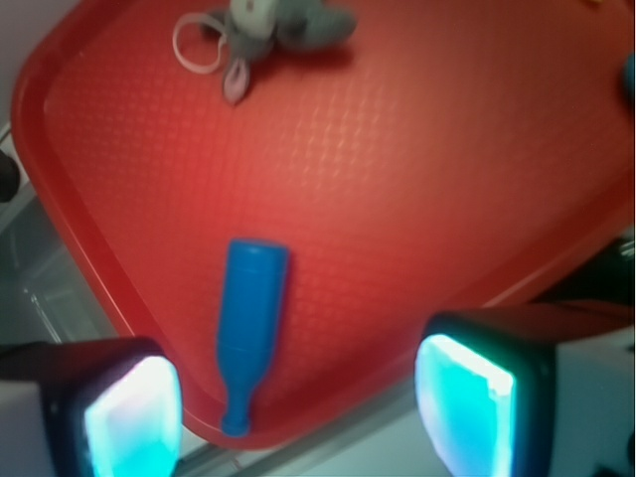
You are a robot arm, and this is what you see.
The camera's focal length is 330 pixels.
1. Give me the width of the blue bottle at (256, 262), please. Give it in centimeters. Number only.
3.0
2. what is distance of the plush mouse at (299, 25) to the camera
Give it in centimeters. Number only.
14.9
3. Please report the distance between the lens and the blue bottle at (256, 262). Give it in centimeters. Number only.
16.2
